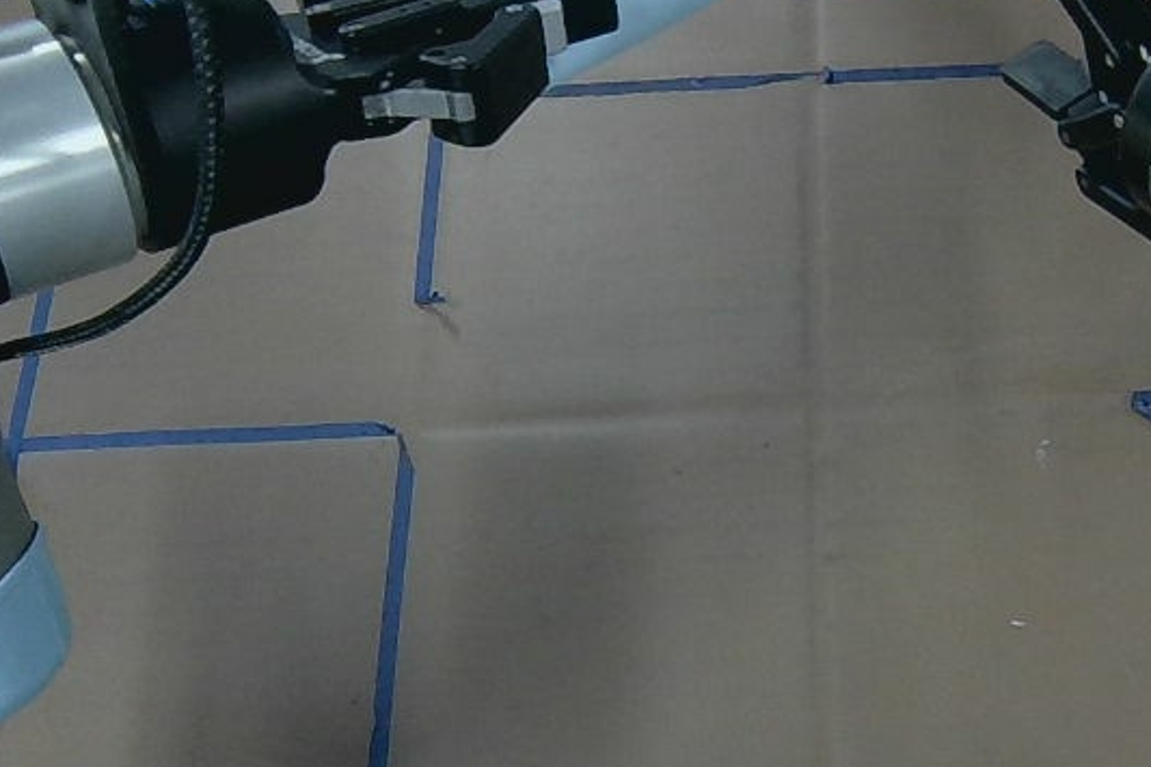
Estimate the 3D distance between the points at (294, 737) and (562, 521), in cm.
18.7
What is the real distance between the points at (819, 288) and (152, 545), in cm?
41.9
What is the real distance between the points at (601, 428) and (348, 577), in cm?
16.7
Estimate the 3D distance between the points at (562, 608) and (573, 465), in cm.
8.6
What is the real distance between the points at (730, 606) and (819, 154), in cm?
30.1
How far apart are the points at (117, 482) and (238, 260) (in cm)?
15.8
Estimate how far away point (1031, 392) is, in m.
0.88
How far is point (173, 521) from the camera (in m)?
0.88
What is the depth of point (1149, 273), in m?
0.91
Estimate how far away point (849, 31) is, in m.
0.99
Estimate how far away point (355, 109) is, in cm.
47.2
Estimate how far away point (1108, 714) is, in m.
0.80
